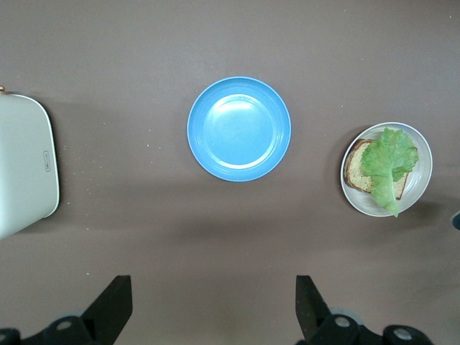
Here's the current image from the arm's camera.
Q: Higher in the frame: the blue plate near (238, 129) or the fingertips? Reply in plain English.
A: The blue plate near (238, 129) is higher in the frame.
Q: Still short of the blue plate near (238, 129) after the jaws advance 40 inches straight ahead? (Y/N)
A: N.
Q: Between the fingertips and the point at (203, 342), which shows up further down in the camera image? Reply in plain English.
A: In the camera image, the point at (203, 342) appears further down.
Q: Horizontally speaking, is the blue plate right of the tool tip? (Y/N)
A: Y.
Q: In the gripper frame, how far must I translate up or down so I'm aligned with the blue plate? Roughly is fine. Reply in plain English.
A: Offset is 5 inches up.
